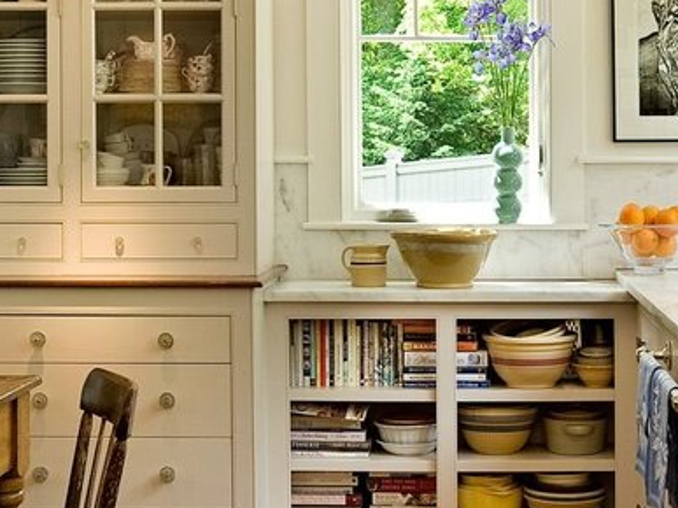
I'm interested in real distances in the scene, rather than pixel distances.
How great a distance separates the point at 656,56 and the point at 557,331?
3.36 feet

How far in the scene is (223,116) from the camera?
14.2 feet

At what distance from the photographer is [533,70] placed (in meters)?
4.77

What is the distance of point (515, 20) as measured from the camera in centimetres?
479

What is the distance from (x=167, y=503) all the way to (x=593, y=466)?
133 cm

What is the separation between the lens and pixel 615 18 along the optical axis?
4.67 metres

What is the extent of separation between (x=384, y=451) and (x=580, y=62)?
1.46 m

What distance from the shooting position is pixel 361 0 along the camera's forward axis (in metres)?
4.80

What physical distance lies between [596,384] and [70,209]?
1738 mm

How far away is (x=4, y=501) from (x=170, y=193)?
1.44 m

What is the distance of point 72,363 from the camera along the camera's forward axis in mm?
4311

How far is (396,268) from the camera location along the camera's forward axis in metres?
4.79

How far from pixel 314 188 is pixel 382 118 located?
13.7 inches

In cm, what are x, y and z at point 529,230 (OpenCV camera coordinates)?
(65, -8, 472)

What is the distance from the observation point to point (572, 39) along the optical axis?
4.69 meters

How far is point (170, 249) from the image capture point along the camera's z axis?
4.34 metres

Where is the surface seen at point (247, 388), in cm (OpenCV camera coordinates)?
(-27, 40, 425)

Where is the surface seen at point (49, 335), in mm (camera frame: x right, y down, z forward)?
(-880, 247, 4302)
